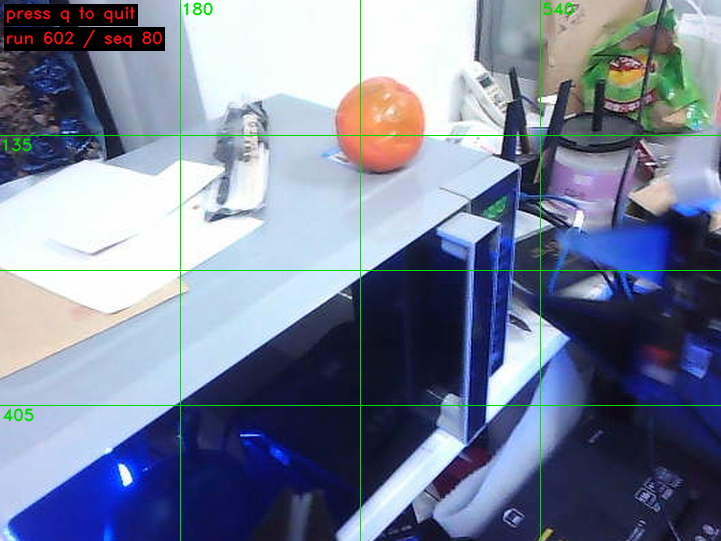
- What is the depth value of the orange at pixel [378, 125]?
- The depth is 19.3 in.
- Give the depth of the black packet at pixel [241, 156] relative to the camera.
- Depth: 21.8 in.
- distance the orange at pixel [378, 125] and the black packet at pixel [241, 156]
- Straight line: 5.4 in.
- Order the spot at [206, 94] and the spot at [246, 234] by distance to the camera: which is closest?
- The nearer one is the spot at [246, 234].
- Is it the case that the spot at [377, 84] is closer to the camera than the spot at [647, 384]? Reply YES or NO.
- NO
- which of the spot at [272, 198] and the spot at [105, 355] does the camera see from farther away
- Farther: the spot at [272, 198]
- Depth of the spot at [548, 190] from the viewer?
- About 37.7 in from the camera.
